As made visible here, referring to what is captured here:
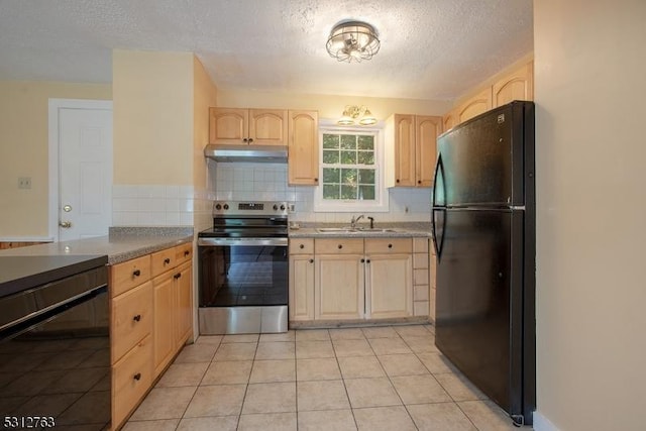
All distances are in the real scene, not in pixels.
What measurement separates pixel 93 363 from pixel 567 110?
7.58ft

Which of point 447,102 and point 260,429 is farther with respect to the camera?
point 447,102

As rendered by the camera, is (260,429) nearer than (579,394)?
No

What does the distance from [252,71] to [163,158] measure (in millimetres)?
1142

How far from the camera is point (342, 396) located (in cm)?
175

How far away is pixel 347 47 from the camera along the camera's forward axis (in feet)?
6.79

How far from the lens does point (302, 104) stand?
3271 mm

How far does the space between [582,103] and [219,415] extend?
227 centimetres

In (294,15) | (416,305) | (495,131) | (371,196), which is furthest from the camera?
(371,196)

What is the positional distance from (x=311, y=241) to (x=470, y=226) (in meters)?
1.38

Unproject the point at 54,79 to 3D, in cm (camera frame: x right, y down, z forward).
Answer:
(-260, -132, 287)

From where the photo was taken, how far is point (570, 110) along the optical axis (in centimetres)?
129

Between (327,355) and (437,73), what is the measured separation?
2.68 metres

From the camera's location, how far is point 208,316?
8.48 ft

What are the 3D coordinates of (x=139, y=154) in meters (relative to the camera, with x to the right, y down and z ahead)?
(-1.47, -0.49, 2.39)

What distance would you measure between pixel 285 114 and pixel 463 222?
2013 millimetres

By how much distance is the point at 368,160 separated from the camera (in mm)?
3455

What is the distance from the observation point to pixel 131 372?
1528mm

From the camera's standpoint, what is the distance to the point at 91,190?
2.97m

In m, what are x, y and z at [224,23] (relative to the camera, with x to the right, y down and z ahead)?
(-0.67, -1.31, 2.03)

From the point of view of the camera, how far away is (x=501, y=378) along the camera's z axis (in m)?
1.53

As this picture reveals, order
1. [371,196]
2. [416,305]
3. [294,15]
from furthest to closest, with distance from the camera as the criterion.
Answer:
[371,196]
[416,305]
[294,15]

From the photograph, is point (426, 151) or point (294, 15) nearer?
point (294, 15)
